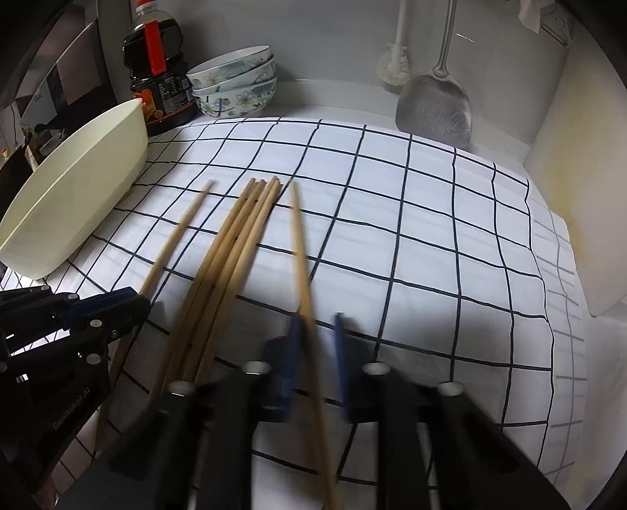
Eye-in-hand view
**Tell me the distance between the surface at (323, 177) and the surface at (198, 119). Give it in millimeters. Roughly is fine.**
275 mm.

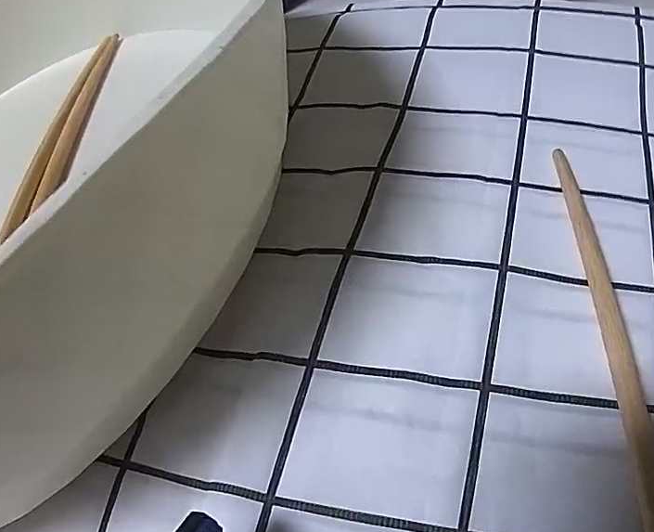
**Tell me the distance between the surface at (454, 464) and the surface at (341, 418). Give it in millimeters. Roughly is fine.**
31 mm.

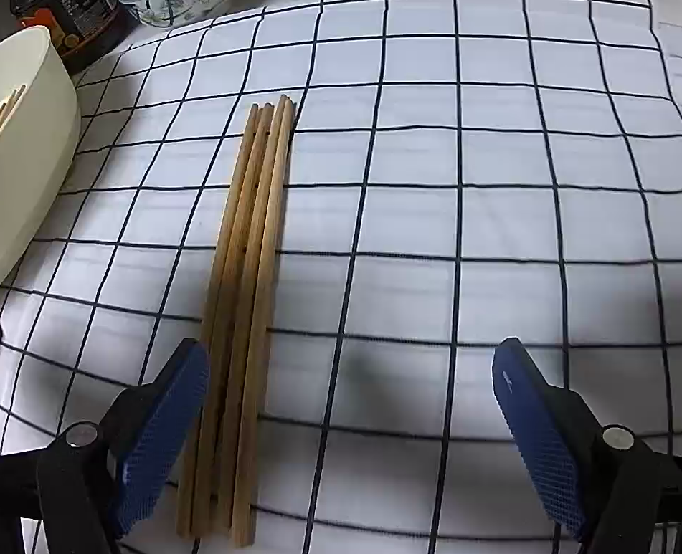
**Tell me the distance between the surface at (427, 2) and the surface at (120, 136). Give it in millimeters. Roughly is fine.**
236 mm.

